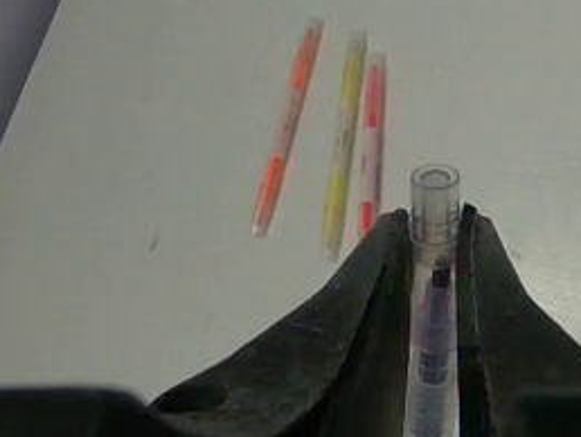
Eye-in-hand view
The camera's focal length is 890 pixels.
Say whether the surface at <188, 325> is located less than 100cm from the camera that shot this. yes
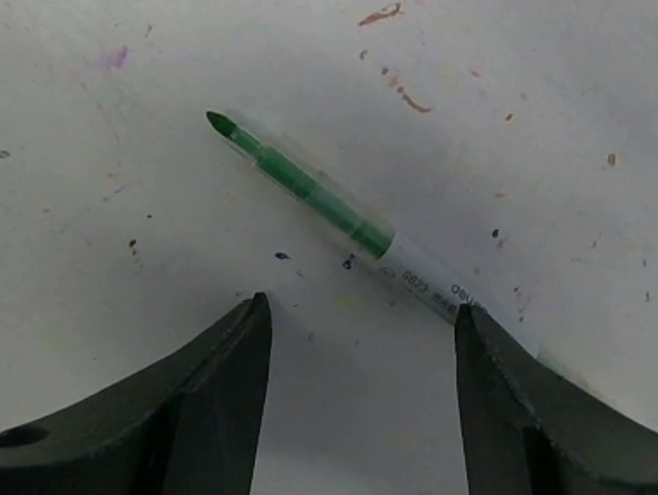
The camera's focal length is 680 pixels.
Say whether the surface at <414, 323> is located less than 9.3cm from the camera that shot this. no
